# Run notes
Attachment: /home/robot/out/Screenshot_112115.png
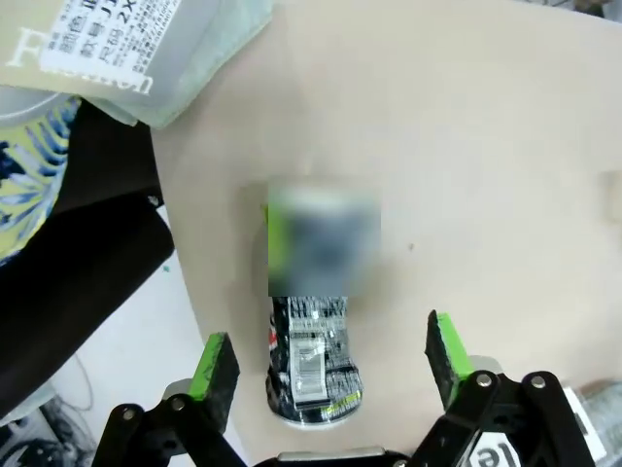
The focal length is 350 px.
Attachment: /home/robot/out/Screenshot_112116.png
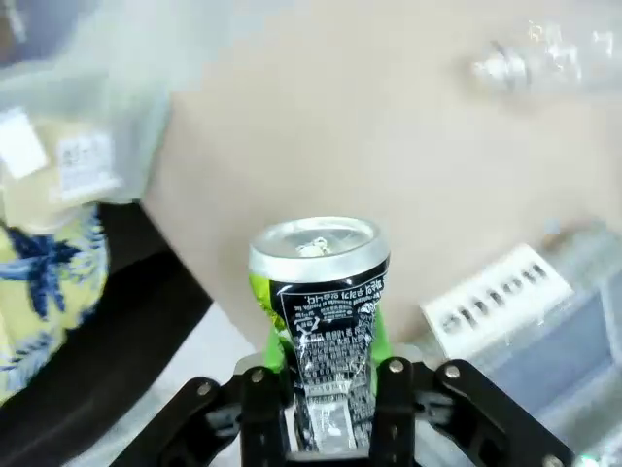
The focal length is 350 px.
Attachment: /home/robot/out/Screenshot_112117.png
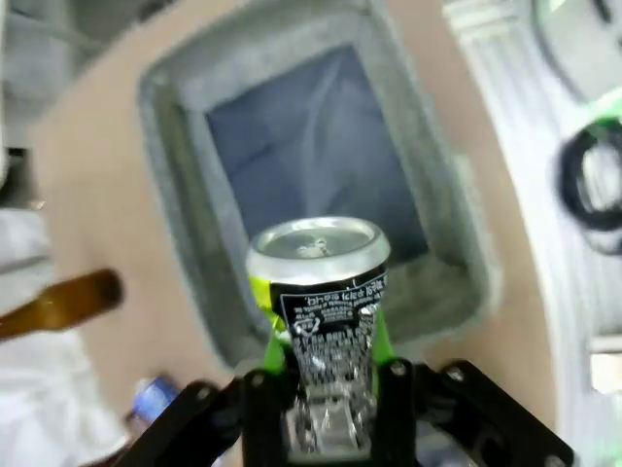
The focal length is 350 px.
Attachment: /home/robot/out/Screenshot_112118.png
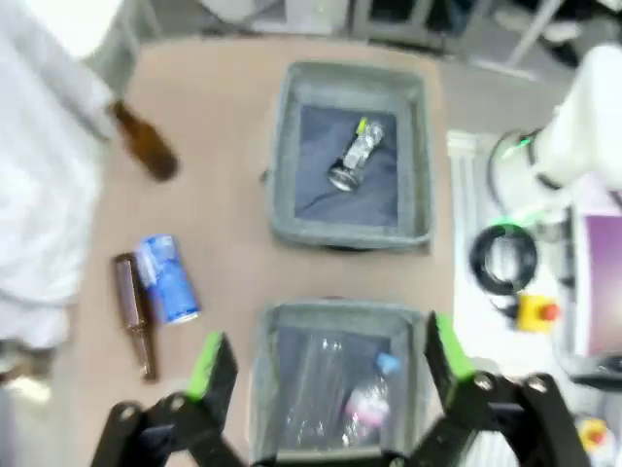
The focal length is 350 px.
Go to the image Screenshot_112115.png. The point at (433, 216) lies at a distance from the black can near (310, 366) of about 106 millimeters.
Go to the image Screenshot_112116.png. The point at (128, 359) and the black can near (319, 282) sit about 322 millimeters from each other.
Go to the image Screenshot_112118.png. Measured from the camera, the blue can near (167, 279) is 456 millimeters away.
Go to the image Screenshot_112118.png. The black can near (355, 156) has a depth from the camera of 508 millimeters.
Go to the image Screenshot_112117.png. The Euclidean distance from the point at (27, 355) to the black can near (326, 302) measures 501 millimeters.
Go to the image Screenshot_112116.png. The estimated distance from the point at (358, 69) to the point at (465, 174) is 124 millimeters.
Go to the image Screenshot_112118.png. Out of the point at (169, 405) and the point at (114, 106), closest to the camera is the point at (169, 405).
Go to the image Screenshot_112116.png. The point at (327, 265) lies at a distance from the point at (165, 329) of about 372 millimeters.
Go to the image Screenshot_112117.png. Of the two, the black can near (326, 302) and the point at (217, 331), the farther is the point at (217, 331).
